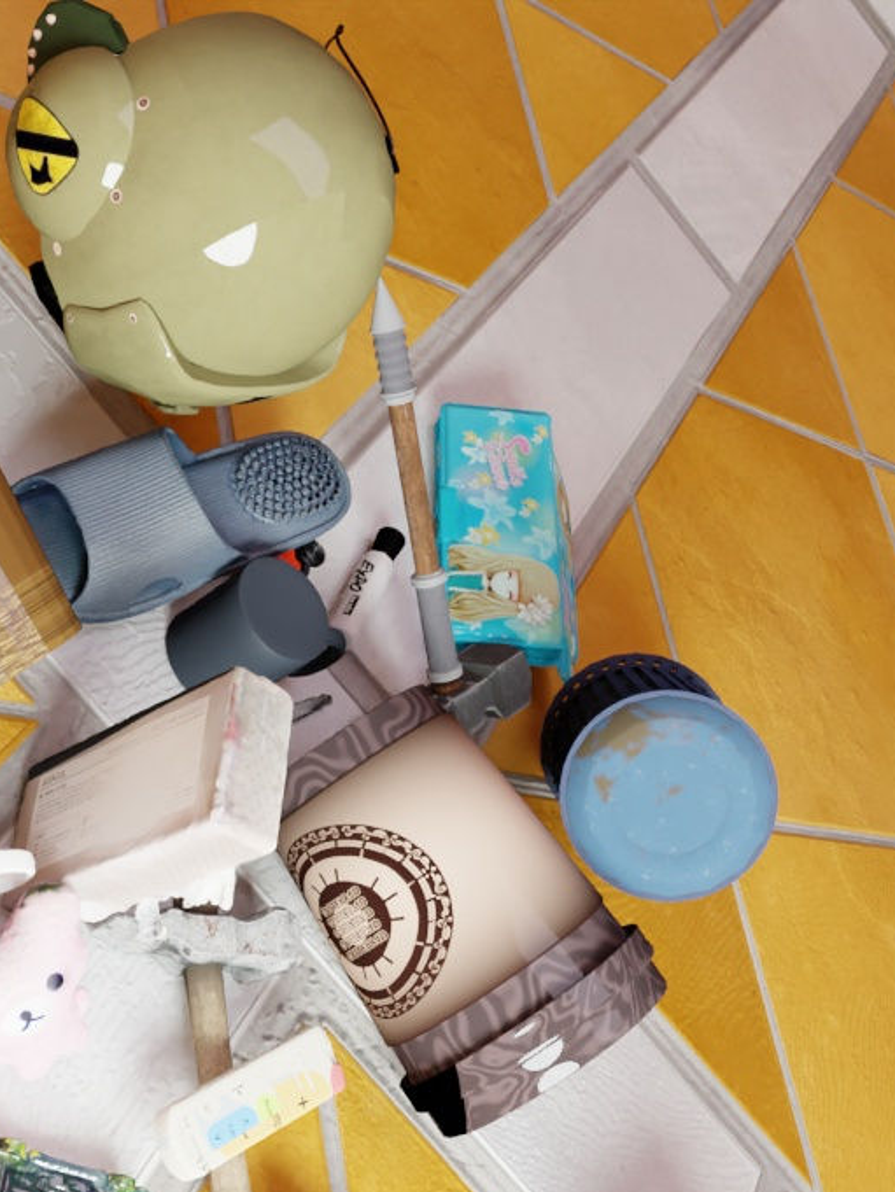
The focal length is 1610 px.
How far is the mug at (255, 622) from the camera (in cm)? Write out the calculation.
Opposite edges: (176, 678), (319, 593)
Real size ≈ 10.5 cm
Apparent size = √((319 - 176)² + (678 - 593)²) = 166 px
Depth = focal length × real size / apparent size = 1610 × 10.5 / 166 = 101.8 cm
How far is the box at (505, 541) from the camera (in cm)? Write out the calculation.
Opposite edges: (502, 407), (532, 666)
Real size ≈ 20.2 cm
Apparent size = √((532 - 502)² + (666 - 407)²) = 261 px
Depth = focal length × real size / apparent size = 1610 × 20.2 / 261 = 124.6 cm
